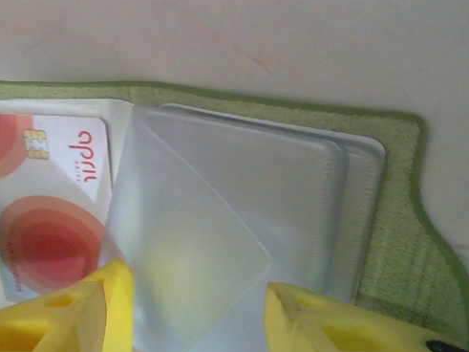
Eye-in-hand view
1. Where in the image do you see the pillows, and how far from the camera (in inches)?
This photo doesn't show any pillows.
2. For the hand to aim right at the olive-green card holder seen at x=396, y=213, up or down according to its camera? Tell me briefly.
Go up to aim at the olive-green card holder seen at x=396, y=213.
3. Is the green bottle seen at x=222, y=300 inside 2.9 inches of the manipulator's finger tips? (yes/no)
I can't find the green bottle in this picture.
